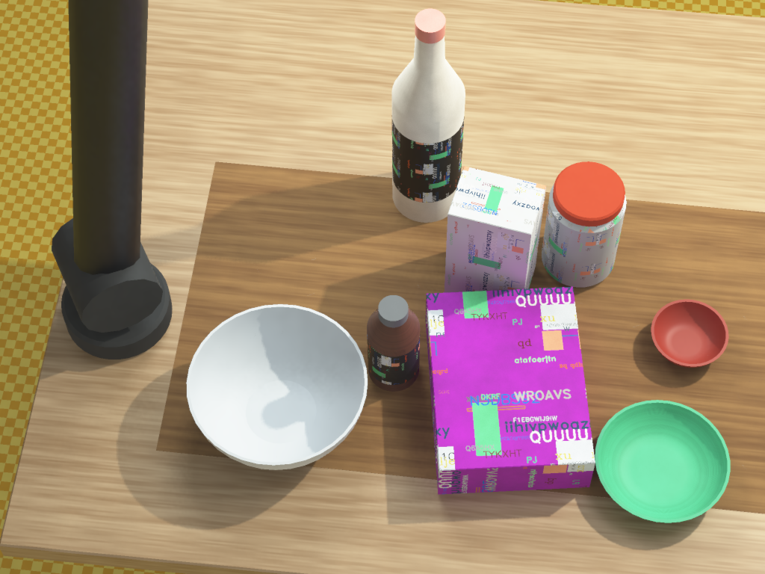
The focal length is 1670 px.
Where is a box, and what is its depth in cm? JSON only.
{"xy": [492, 232], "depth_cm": 168.6}
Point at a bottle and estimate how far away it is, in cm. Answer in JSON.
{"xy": [393, 344], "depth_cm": 167.6}
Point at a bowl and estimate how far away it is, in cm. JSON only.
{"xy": [277, 386], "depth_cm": 175.6}
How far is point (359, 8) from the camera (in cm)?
202.5
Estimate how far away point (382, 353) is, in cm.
169.0
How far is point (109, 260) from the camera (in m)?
1.658
